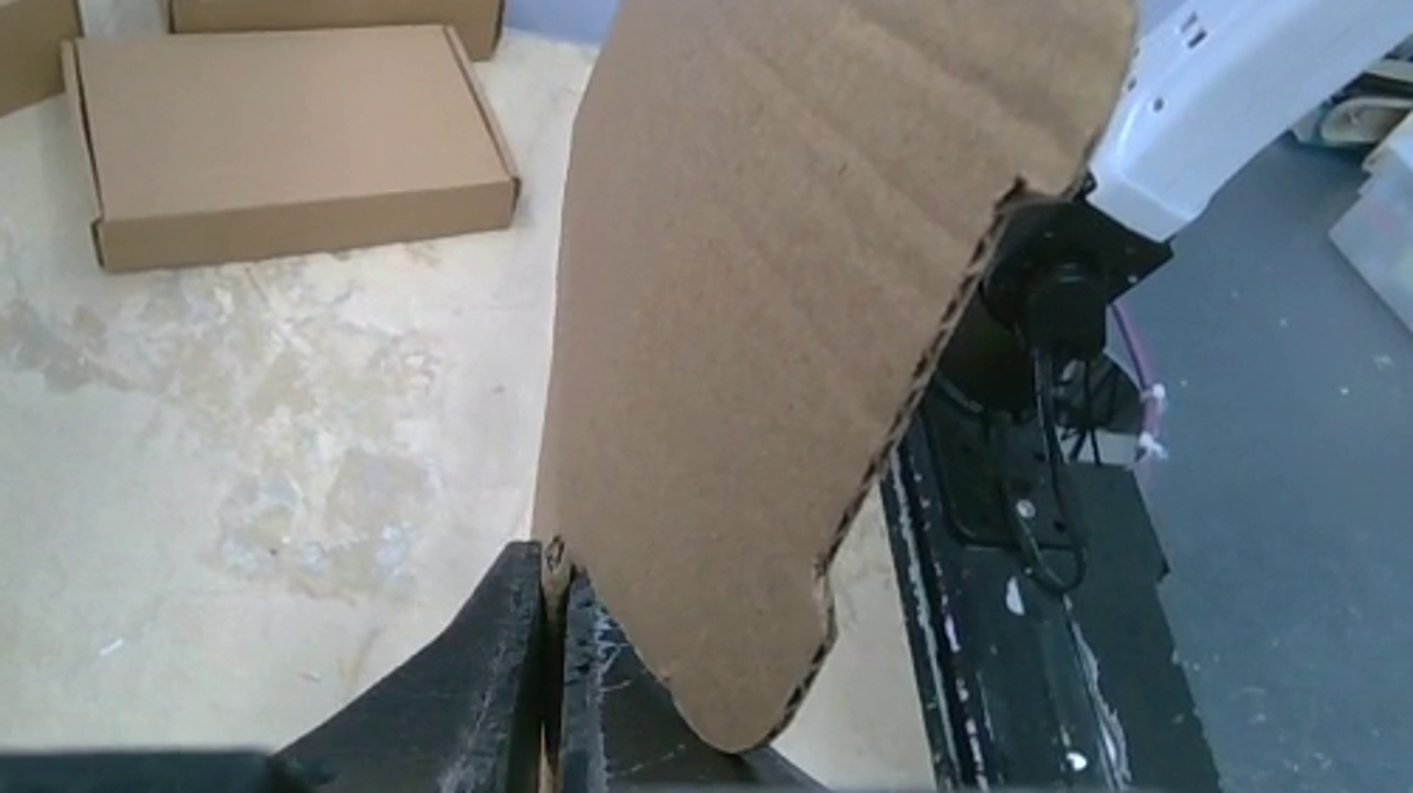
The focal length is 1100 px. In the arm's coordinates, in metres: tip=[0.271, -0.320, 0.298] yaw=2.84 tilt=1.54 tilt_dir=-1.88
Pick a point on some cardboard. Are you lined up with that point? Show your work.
Cardboard: at (875, 26)
Going straight down, the gripper lands at: (562, 566)
Offset right in the picture ≈ 0.012 m
Offset up in the picture ≈ -0.002 m
Picture right, in the arm's axes = (cos(yaw), sin(yaw)) = (cos(2.84), sin(2.84)) = (-0.955, 0.297)
Picture up, in the arm's axes = (-sin(yaw), cos(yaw)) = (-0.297, -0.955)
Move = offset right × picture right + offset up × picture up = 0.012 × (-0.955, 0.297) + (-0.002) × (-0.297, -0.955) = (-0.011, 0.005) m
Target = tip + move = (0.271, -0.320) + (-0.011, 0.005) = (0.260, -0.315) m
Distance to move = √((-0.011)² + 0.005²) = 0.012 m
Lined up (within 0.02 m)? 0.012 < 0.02, so yes
